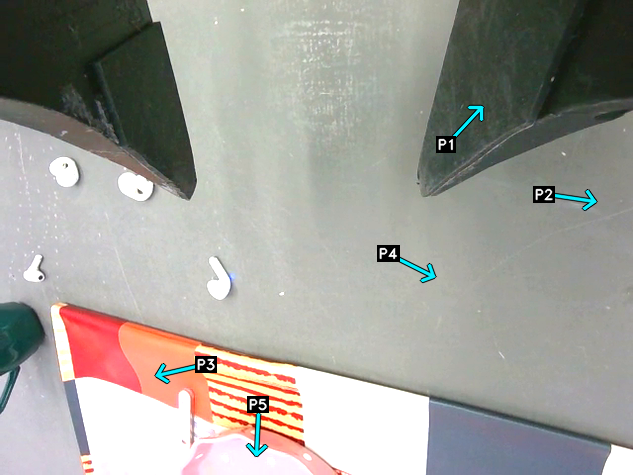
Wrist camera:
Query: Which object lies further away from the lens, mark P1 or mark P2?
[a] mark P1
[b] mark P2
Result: b
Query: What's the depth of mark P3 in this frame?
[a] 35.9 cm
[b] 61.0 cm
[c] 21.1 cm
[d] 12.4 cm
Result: a
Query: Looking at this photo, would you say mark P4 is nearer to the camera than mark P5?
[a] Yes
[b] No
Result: a
